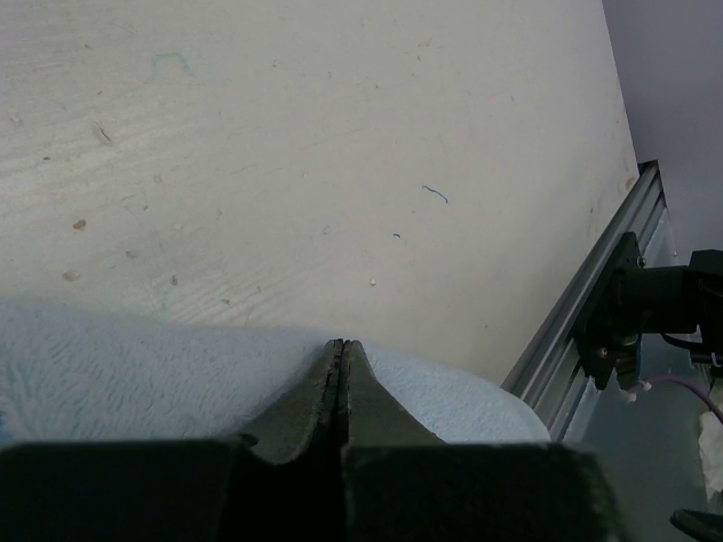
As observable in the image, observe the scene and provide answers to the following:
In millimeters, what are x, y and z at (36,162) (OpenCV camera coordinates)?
(-91, -30, 125)

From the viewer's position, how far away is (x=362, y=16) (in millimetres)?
223

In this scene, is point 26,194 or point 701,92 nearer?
point 26,194

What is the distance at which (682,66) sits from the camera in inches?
21.53

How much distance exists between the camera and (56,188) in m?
0.13

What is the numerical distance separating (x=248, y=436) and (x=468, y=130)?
0.843ft

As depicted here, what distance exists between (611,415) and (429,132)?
336 millimetres

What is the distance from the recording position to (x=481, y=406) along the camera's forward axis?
0.16 m

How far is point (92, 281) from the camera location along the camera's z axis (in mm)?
132

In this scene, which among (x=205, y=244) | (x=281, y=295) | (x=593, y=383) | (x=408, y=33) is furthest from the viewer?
(x=593, y=383)

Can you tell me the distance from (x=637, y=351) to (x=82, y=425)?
47.2cm

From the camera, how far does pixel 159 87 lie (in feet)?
0.49

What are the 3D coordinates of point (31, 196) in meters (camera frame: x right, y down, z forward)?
(-0.091, -0.021, 0.123)

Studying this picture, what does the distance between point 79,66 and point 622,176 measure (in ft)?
1.82

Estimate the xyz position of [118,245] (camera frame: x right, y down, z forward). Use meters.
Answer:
(-0.075, -0.008, 0.138)

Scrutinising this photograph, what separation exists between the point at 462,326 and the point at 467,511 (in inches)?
9.43

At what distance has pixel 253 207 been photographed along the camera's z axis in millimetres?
172

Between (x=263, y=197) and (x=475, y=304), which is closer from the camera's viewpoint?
(x=263, y=197)

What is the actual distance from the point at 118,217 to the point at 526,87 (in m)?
0.33

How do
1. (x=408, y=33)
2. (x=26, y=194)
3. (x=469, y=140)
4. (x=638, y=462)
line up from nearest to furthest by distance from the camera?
(x=26, y=194), (x=408, y=33), (x=469, y=140), (x=638, y=462)

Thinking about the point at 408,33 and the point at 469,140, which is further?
the point at 469,140

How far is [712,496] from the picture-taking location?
674mm

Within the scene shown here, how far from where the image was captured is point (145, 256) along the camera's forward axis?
143mm
